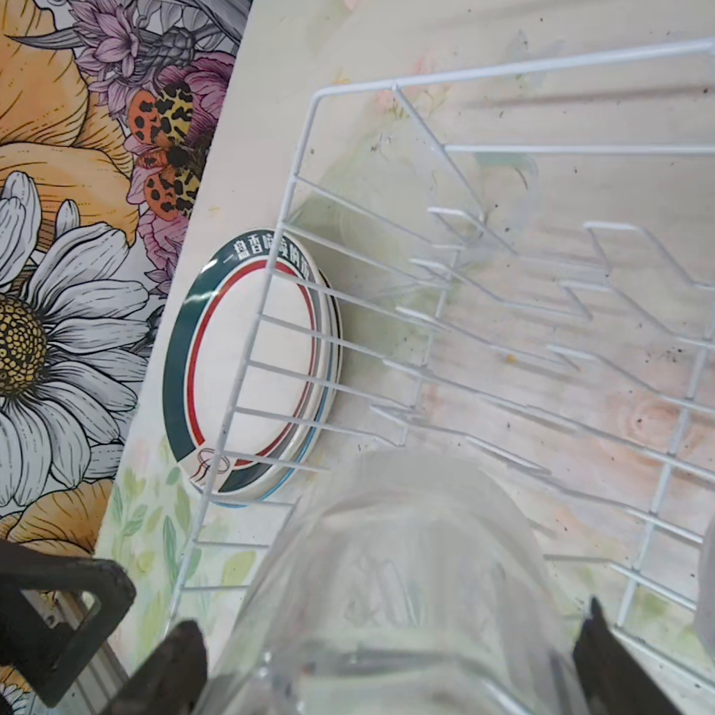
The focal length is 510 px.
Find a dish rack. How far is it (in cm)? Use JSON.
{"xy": [544, 336], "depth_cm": 30.4}
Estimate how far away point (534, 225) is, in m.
0.320
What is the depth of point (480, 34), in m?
0.375
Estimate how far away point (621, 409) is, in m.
0.269
